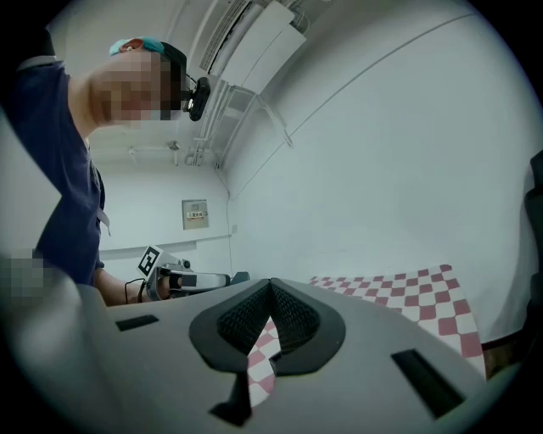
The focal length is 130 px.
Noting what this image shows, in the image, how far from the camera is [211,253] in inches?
85.67

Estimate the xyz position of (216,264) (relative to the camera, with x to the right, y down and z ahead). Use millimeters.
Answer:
(-1026, 876, 2177)

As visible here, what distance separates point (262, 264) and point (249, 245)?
0.411 m

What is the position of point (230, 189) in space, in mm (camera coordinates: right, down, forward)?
(-833, -541, 2438)

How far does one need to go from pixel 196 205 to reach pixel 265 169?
5.021ft

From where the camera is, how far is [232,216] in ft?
7.957

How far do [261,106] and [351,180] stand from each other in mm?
1420

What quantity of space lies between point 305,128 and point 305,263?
1.240 meters

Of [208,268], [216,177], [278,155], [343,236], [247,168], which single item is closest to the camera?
[343,236]

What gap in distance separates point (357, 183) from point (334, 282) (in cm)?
70.4

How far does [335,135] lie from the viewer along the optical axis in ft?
2.620

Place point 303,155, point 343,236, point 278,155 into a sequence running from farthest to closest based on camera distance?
point 278,155
point 303,155
point 343,236

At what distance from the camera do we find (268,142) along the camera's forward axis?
1406mm

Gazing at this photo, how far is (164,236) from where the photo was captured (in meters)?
1.760

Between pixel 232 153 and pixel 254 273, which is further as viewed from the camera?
pixel 232 153

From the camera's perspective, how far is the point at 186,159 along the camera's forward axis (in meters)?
2.121

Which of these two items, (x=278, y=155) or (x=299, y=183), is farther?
(x=278, y=155)

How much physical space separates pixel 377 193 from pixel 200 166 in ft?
9.481

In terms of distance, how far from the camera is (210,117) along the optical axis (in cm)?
149.7

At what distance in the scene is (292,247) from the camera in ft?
4.115

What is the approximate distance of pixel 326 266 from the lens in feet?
3.157

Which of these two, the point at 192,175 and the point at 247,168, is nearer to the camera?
the point at 247,168

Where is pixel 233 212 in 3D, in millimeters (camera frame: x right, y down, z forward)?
(-734, -83, 2370)
